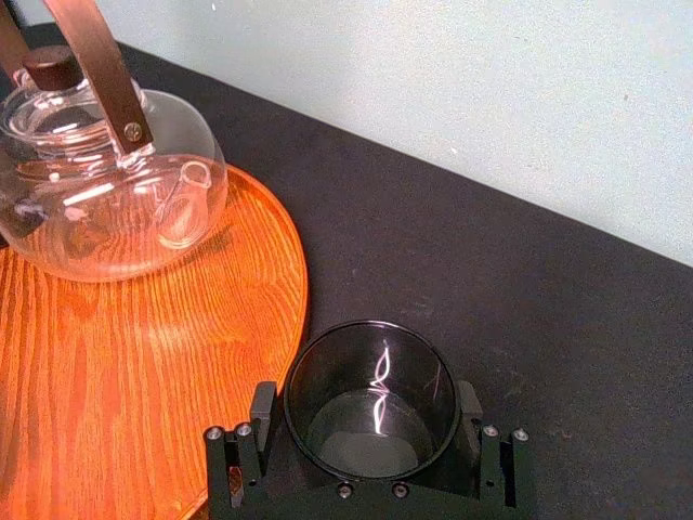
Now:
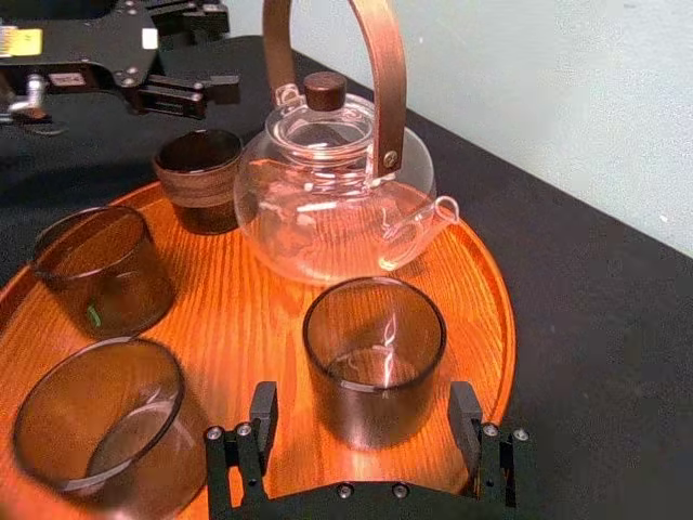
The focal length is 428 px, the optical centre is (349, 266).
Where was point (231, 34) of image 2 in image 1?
[29, 22]
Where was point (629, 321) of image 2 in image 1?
[424, 250]
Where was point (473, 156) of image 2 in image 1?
[286, 119]
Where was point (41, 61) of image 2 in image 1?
out of view
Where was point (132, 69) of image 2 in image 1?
out of view
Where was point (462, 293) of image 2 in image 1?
[267, 256]
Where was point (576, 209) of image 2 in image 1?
[381, 155]
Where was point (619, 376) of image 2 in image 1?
[413, 303]
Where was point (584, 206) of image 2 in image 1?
[388, 150]
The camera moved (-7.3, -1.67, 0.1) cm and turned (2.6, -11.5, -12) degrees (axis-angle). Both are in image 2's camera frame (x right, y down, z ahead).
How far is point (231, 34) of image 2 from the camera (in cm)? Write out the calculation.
In image 1: (29, 22)
Lens distortion: small
Without the rotation = (29, 22) rotated by (-2.6, 11.5, 12) degrees = (198, 26)
Parallax in x = 198 - 231 = -33 px
Pixels from centre = 198 - 349 = -151 px
Depth = (focal length · move right - pixels from centre · move ahead) / parallax = (428 · (-7.3) - (-151) · 0.1) / (-33) = (-3124.4 - (-15.1)) / (-33) = -3109.3 / (-33) = 94.2 cm
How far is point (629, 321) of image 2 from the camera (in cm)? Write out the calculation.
In image 1: (424, 250)
Lens distortion: small
Without the rotation = (424, 250) rotated by (-2.6, 11.5, 12) degrees = (516, 295)
Parallax in x = 516 - 629 = -113 px
Pixels from centre = 516 - 349 = 167 px
Depth = (focal length · move right - pixels from centre · move ahead) / parallax = (428 · (-7.3) - 167 · 0.1) / (-113) = (-3124.4 - 16.7) / (-113) = -3141.1 / (-113) = 27.8 cm
